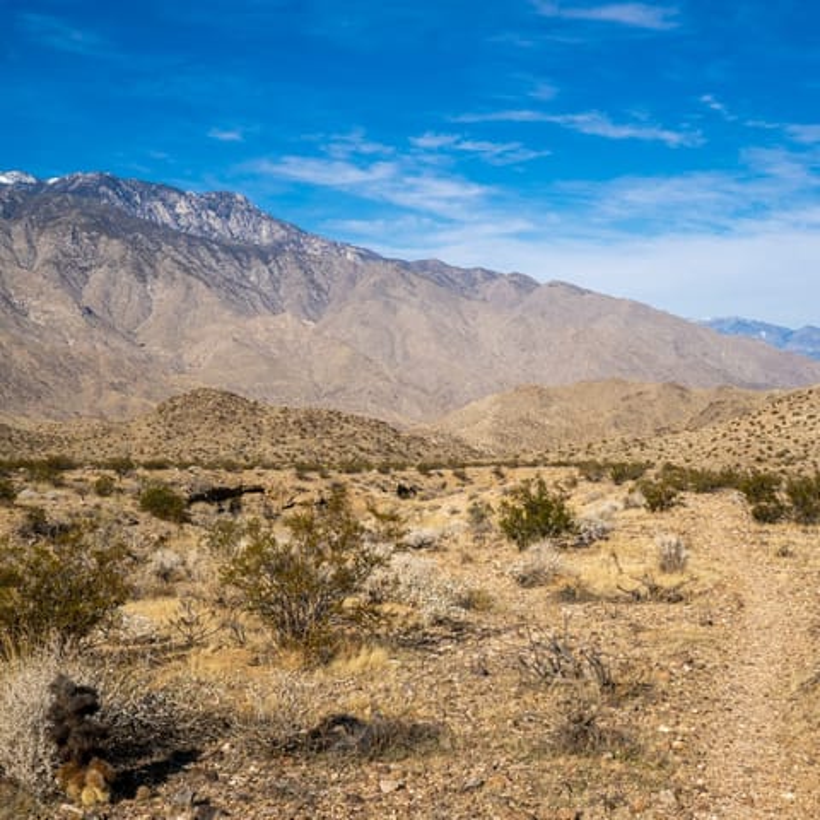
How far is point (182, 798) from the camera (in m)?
6.193
